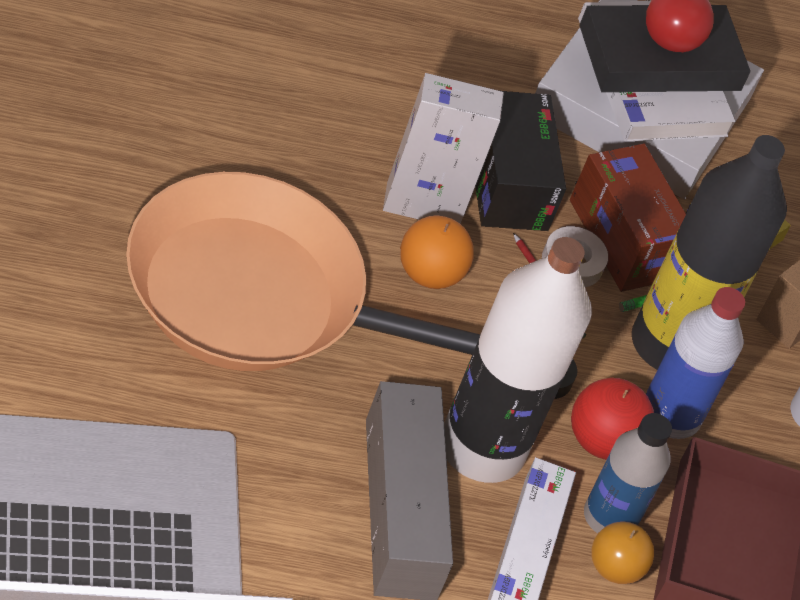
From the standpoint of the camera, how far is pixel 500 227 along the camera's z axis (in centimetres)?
304.0

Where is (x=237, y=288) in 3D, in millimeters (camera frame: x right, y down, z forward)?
(-162, -11, 2908)

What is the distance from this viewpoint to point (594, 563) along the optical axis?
278.0 cm

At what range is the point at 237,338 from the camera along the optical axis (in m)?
2.870

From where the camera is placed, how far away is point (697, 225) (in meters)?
2.823

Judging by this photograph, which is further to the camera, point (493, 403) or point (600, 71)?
point (600, 71)

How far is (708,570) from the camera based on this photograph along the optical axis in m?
2.828

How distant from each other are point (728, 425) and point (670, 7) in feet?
1.473

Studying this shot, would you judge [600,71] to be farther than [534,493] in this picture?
Yes

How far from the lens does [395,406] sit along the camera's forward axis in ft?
9.131

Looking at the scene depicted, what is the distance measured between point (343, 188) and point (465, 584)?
484 millimetres

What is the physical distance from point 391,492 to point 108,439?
0.273 m

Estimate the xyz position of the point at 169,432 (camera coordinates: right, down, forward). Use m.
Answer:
(-0.219, 0.126, 2.773)

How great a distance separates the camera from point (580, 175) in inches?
120.21

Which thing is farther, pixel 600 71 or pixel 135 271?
pixel 600 71

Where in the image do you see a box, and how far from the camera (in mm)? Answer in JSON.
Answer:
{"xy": [628, 212], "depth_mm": 2990}

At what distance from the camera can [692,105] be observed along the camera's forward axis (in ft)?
10.195

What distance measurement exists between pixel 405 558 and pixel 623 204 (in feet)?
1.682
